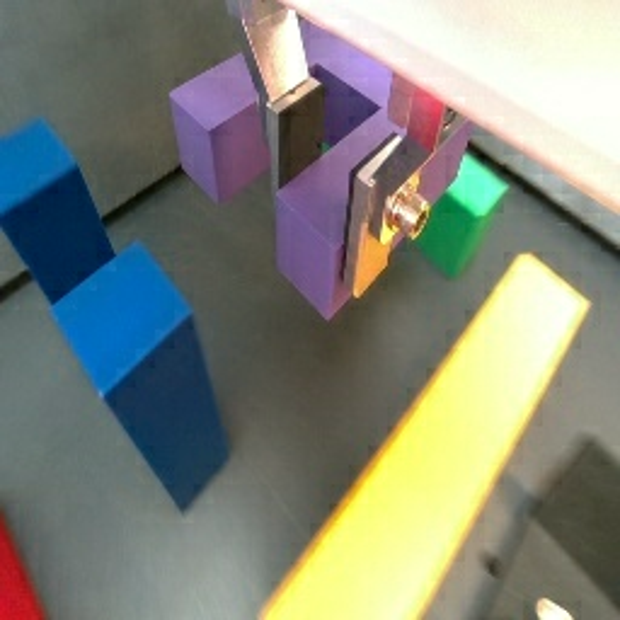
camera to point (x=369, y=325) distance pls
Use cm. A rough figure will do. 24 centimetres
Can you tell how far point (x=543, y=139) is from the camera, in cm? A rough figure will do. 6 centimetres
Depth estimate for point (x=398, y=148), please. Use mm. 116 millimetres
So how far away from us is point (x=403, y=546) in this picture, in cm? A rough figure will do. 15 centimetres
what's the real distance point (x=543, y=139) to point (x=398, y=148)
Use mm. 57 millimetres
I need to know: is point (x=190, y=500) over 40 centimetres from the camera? nope
